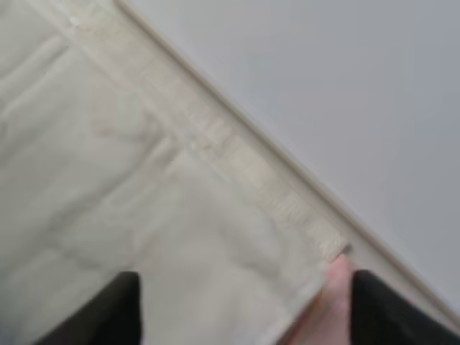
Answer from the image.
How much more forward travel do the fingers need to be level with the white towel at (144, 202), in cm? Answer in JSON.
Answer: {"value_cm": 7.9}
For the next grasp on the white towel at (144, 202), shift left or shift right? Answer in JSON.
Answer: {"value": "left"}
